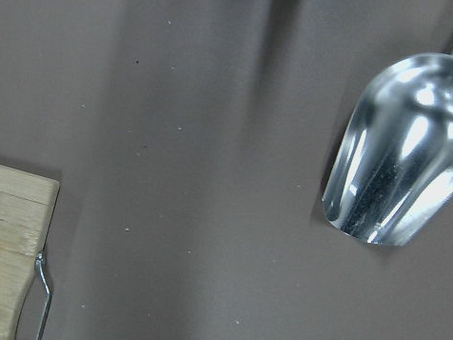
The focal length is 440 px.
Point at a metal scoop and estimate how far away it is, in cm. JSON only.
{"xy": [404, 158], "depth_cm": 32.9}
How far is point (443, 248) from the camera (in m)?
0.348
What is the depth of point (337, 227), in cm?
34.9
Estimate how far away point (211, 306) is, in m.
0.362
